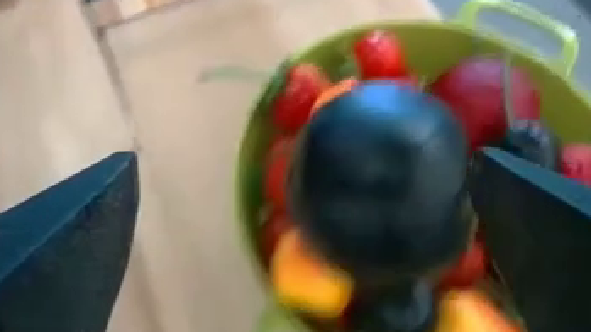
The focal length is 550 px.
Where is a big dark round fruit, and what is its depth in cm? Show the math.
Position in the image: (380, 209)
Edge pixels: (371, 83), (385, 286)
Apparent size = √((385 − 371)² + (286 − 83)²) = 203 px
Physical size ≈ 6.0 cm
Depth = focal length × physical size ÷ apparent size = 550 × 6.0 ÷ 203 = 16.3 cm
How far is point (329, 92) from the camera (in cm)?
21.7
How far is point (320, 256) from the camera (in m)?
0.166
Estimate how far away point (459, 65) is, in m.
0.231
